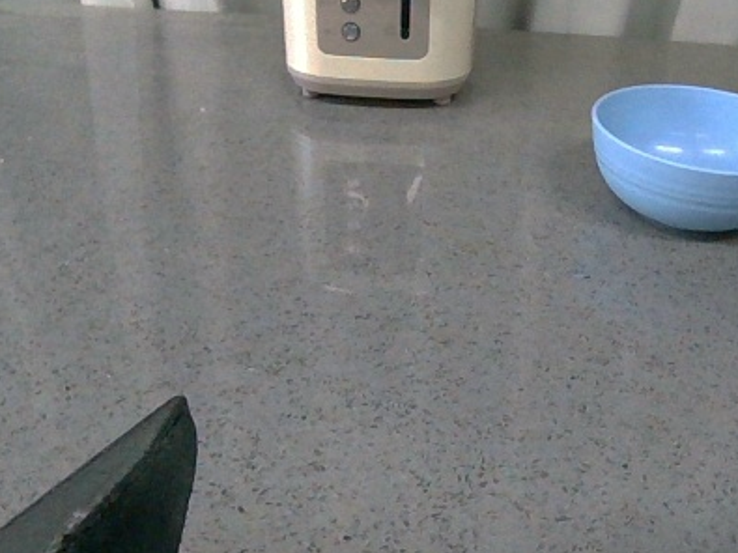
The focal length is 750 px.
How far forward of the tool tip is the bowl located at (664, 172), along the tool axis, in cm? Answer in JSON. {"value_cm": 29.0}
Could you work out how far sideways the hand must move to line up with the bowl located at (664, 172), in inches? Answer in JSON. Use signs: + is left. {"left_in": -4.6}
